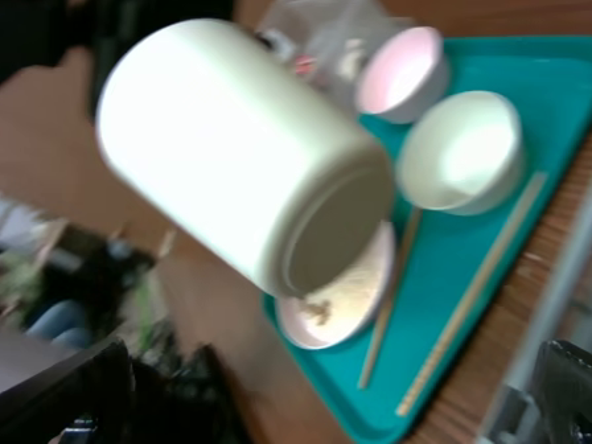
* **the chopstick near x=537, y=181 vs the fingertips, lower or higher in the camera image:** Higher
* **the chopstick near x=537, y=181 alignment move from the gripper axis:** Right 170 mm, then down 62 mm
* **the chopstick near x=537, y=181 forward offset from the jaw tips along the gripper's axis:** 267 mm
